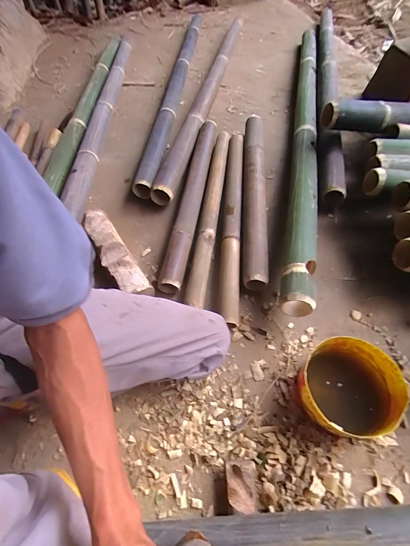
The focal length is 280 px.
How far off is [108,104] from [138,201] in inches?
22.17

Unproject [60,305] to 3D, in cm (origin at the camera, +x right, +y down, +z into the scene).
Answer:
(-13.6, 3.1, 26.3)

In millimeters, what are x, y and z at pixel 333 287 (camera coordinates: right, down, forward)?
(291, 33, 632)

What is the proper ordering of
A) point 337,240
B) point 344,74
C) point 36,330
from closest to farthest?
1. point 36,330
2. point 337,240
3. point 344,74

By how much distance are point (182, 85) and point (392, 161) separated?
1069mm

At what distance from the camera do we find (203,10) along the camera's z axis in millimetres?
2069

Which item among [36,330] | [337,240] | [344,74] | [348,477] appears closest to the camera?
[36,330]

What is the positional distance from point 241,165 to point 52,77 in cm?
132.5

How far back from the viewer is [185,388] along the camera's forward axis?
55.5cm

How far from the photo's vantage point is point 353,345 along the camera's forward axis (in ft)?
1.66

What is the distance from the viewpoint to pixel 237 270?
2.138 feet

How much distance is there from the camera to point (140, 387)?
57.1cm

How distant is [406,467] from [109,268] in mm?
682

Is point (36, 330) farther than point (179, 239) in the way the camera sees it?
No

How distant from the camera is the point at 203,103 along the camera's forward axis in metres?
1.16

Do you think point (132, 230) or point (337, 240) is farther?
point (132, 230)

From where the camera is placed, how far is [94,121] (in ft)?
3.37

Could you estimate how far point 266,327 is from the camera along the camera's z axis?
604 mm

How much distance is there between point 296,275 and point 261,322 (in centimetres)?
13.5

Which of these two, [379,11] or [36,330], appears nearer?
[36,330]

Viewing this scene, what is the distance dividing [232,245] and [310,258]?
0.19 metres

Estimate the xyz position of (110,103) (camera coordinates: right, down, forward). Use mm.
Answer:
(-382, -689, 1133)

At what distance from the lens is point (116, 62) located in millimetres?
1395
